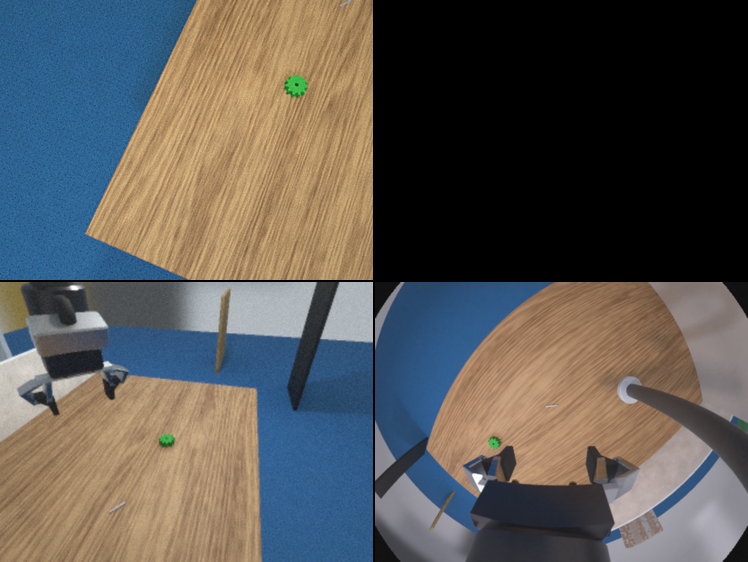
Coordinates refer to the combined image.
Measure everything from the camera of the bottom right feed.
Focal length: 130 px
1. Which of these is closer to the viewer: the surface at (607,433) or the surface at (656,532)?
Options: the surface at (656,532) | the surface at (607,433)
the surface at (607,433)
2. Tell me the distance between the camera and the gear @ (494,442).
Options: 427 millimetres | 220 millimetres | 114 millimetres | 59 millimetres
427 millimetres
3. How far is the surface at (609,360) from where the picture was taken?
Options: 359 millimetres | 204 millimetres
359 millimetres
